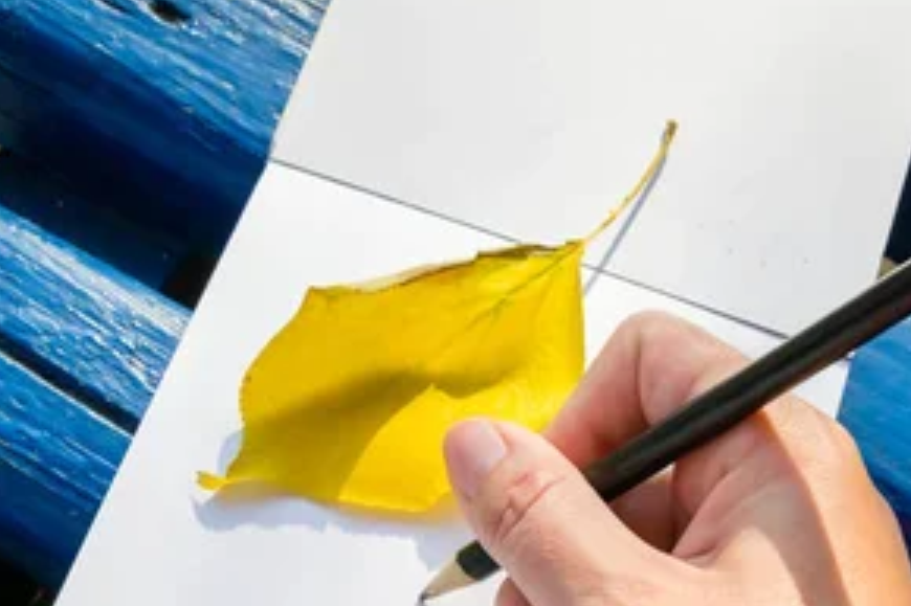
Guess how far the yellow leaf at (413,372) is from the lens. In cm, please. Around 45.3 cm.
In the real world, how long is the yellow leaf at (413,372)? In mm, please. Maybe 121 mm.
